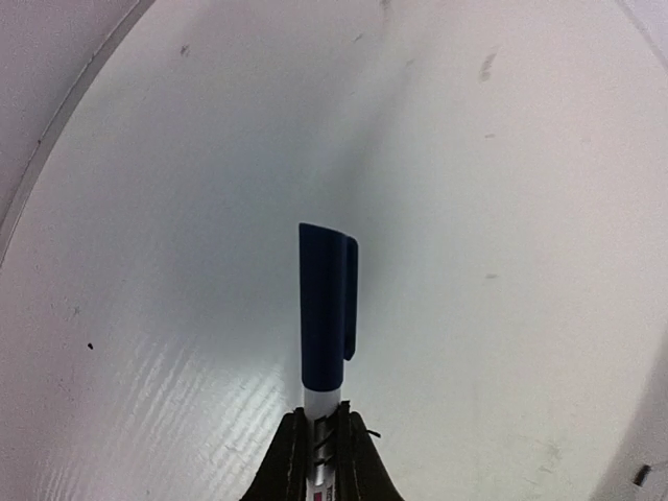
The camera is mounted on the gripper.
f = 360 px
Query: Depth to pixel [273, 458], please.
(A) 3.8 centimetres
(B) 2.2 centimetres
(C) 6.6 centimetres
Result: (C)
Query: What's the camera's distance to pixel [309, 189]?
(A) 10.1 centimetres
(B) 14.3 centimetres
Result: (B)
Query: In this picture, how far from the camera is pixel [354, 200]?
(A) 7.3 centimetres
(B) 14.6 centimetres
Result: (B)
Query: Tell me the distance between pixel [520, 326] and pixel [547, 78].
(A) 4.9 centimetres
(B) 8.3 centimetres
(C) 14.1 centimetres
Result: (C)
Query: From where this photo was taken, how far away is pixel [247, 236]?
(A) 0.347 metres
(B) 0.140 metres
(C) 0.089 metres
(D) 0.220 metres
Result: (B)
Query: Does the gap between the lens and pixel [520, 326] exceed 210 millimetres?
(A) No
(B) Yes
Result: (A)
